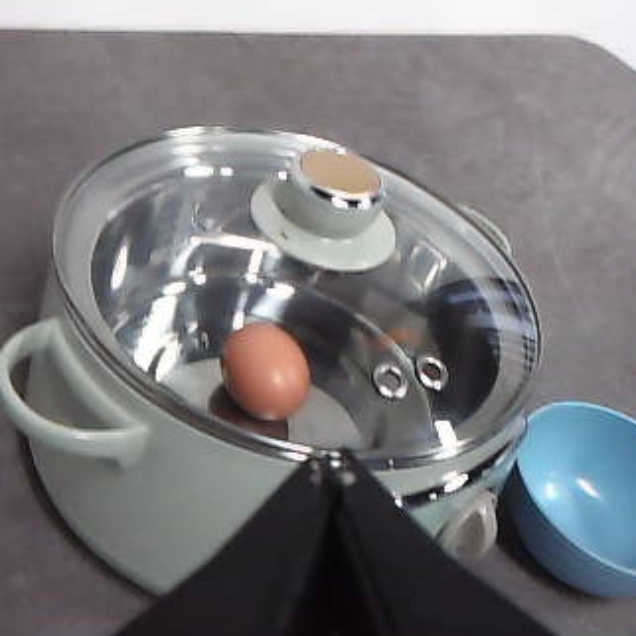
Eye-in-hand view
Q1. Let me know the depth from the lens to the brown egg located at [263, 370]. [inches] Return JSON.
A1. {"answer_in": 18.5}

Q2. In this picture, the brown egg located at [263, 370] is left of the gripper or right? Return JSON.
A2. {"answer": "left"}

